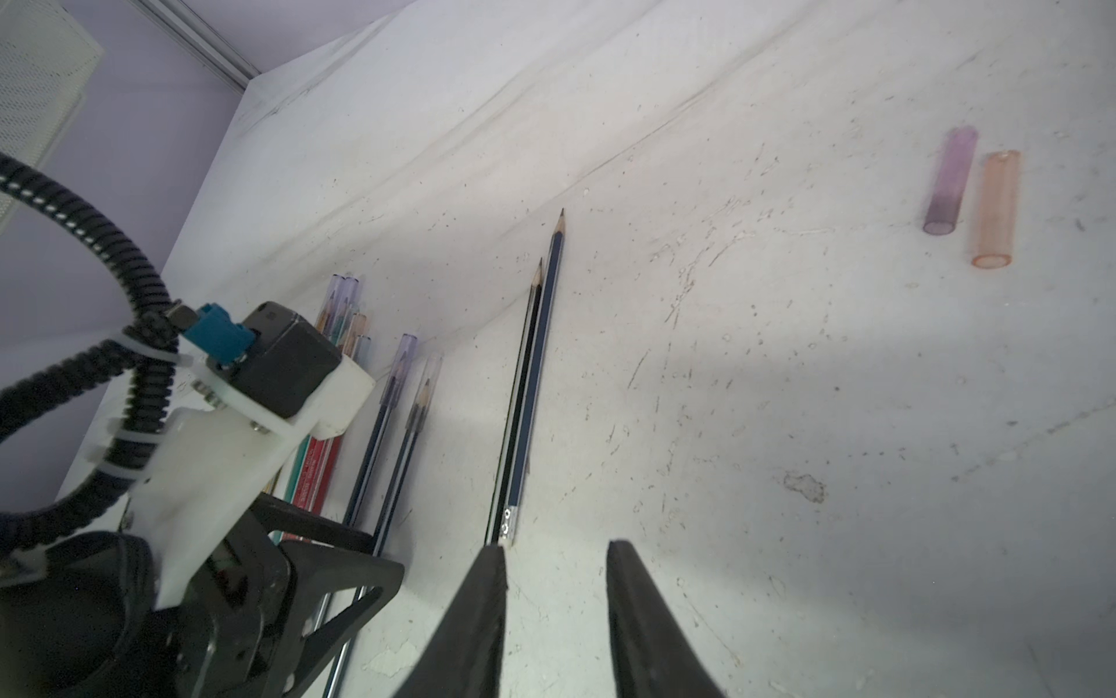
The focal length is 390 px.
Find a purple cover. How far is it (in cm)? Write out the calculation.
Pixel: (950, 182)
Endpoints: (936, 235), (964, 125)
Apparent span = √((964 - 936)² + (235 - 125)²) = 114 px
Real span ≈ 5.2 cm
Depth = focal length · real span / apparent span = 390 · 5.2 / 114 = 17.8 cm
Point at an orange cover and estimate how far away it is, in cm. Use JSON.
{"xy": [994, 207], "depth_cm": 16.0}
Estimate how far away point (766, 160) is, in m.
0.21
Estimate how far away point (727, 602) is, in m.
0.16
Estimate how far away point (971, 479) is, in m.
0.14
